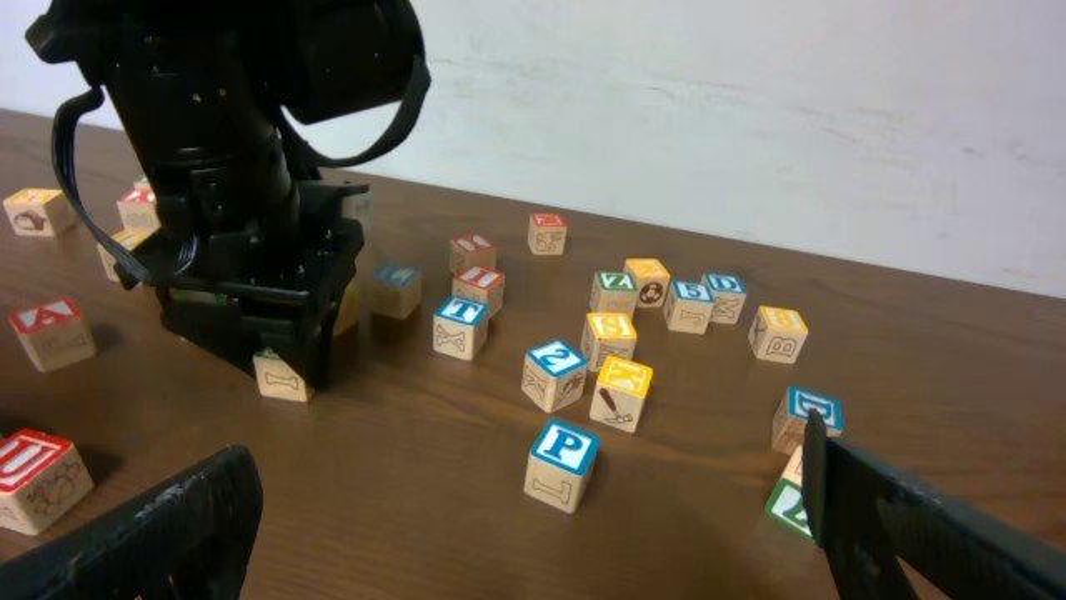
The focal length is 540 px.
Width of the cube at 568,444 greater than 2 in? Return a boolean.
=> False
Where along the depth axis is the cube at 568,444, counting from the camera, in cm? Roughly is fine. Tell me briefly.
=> The distance from the camera to the cube at 568,444 is 28 cm.
